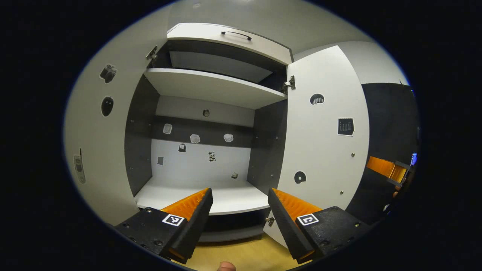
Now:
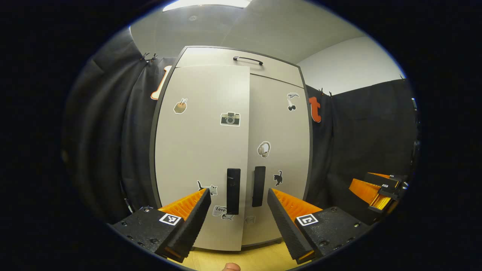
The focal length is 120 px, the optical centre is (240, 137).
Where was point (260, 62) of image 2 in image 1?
[249, 37]
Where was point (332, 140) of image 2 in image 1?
hidden
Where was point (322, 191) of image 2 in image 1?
hidden
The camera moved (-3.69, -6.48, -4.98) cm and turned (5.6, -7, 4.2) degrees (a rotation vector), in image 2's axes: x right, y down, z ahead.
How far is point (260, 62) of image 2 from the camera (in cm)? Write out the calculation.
Same point in image 1: (249, 37)
Lens distortion: too large to triangulate
Depth: about 37.9 cm
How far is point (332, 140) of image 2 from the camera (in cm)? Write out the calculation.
Same point in image 1: hidden, so can't triangulate
Depth: about 84.5 cm
